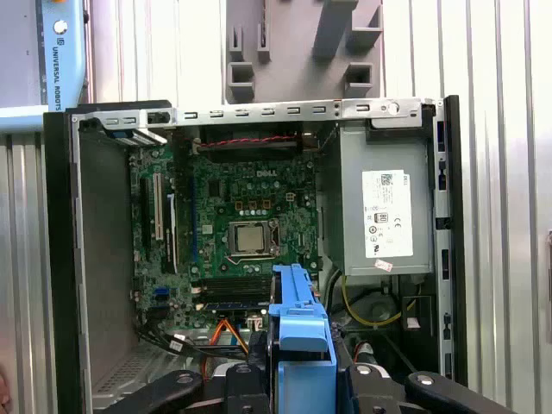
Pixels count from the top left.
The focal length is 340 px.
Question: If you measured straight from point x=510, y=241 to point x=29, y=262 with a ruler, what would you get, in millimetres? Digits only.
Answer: 663

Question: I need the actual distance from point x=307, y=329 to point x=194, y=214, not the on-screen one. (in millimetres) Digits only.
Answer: 347

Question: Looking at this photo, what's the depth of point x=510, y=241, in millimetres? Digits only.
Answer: 460

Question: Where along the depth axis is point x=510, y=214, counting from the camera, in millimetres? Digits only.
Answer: 460

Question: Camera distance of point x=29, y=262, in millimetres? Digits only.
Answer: 471

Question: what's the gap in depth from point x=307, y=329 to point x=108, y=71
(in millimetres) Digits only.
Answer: 337

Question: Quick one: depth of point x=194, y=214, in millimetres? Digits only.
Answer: 449

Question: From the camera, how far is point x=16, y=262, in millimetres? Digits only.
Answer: 471

